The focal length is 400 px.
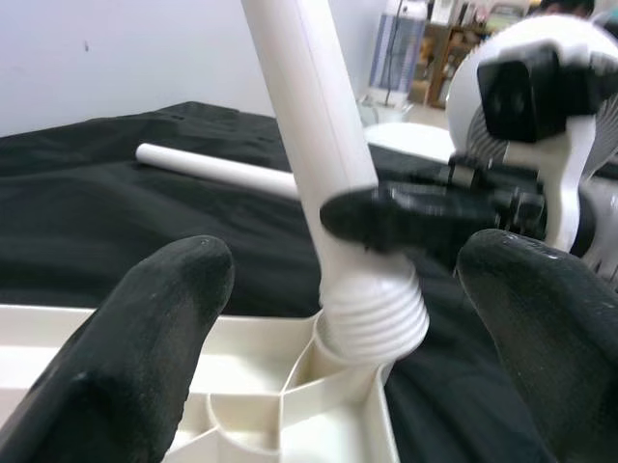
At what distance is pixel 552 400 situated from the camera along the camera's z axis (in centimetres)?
6.7

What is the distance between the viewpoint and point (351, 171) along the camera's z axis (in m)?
0.186

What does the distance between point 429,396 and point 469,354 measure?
0.049 meters

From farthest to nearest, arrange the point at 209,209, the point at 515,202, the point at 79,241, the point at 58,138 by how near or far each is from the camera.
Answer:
the point at 58,138 > the point at 209,209 > the point at 79,241 > the point at 515,202

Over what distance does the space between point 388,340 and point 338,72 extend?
133mm

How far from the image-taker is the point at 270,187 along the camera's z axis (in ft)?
1.376

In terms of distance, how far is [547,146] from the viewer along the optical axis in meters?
0.178

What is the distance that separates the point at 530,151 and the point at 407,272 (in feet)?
0.269

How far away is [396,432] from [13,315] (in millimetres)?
220

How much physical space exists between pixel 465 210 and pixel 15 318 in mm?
241

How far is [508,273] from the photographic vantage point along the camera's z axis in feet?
0.265

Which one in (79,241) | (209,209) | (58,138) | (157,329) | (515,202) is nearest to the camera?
(157,329)

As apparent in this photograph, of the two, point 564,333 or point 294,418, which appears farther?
point 294,418

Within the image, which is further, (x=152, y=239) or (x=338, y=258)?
(x=152, y=239)

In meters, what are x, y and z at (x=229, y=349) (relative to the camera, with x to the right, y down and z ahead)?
(-0.050, 0.071, 0.232)

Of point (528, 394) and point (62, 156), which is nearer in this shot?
point (528, 394)

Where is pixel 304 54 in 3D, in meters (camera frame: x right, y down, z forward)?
(-0.004, -0.079, 0.175)

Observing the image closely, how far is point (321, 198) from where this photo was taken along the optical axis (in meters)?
0.189

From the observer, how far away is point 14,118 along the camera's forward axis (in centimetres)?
45.4

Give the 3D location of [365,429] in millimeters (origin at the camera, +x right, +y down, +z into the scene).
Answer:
(28, 105, 205)

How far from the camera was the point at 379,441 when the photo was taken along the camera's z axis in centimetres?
19.5

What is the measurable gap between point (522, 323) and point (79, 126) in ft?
1.900

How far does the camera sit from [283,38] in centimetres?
17.3
